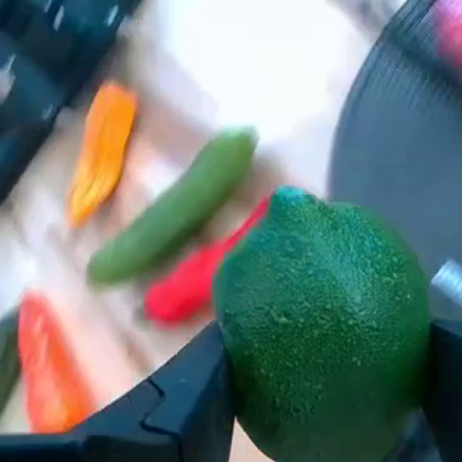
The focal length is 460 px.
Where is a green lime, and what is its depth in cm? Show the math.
Position in the image: (325, 351)
Edges: (222, 331), (428, 331)
Span in pixels = 428 - 222 = 206 px
Actual span ≈ 4.1 cm
Distance = focal length * actual span / span in pixels = 460 * 4.1 / 206 = 9.2 cm
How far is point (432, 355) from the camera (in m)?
0.091
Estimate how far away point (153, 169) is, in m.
0.397
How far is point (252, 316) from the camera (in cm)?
8.8
